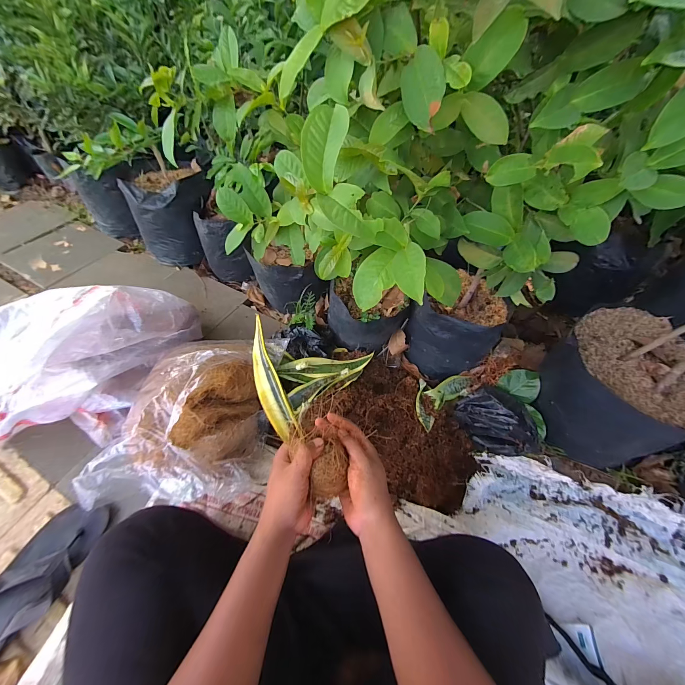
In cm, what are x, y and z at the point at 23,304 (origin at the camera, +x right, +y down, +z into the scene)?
(-68.1, -8.1, 63.9)

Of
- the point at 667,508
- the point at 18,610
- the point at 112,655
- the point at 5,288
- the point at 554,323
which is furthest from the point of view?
the point at 5,288

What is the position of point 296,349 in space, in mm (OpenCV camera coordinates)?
(-122, 18, 799)

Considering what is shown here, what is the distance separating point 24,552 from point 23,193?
1.597 metres

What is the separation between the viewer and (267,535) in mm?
350

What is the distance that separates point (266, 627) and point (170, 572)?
0.139 m

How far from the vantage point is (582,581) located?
54.8 cm

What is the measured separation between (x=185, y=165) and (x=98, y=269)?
48.8 cm

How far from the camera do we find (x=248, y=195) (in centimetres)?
53.4

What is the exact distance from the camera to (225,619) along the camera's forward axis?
312mm

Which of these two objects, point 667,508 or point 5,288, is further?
point 5,288

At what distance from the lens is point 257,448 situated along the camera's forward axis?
2.060ft

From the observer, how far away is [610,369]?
1.864 feet

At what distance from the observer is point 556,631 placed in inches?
19.64

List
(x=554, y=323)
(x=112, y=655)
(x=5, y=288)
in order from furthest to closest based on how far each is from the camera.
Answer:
1. (x=5, y=288)
2. (x=554, y=323)
3. (x=112, y=655)

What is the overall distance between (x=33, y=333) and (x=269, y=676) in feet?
2.482

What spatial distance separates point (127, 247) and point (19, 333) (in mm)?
638

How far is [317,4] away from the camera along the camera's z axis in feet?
1.010

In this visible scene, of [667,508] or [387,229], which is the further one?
[667,508]

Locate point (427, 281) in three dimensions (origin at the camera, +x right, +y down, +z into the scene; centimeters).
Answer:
(11.1, -8.0, 39.4)

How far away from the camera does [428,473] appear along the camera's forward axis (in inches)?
23.44

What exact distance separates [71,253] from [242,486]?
3.808 ft
